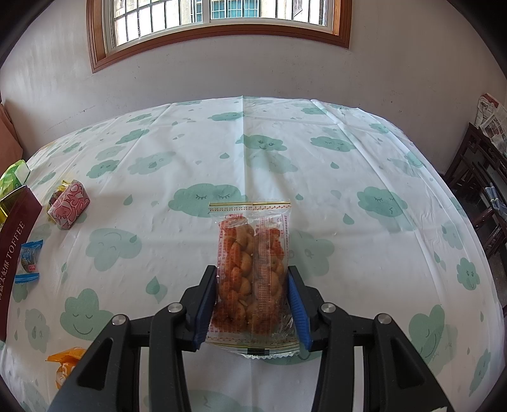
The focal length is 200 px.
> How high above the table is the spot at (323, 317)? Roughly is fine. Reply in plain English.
The spot at (323, 317) is 4 cm above the table.
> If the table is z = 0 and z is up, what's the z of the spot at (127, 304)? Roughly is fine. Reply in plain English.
Relative to the table, the height of the spot at (127, 304) is 0 cm.
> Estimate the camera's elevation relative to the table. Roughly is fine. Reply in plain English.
The camera is 12 cm above the table.
